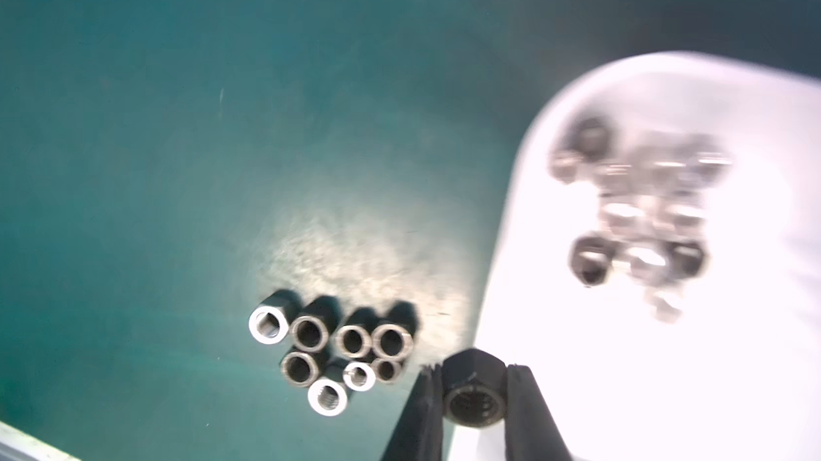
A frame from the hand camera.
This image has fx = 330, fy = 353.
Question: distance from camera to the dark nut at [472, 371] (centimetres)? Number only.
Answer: 8.3

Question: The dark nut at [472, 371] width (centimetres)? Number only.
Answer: 1.6

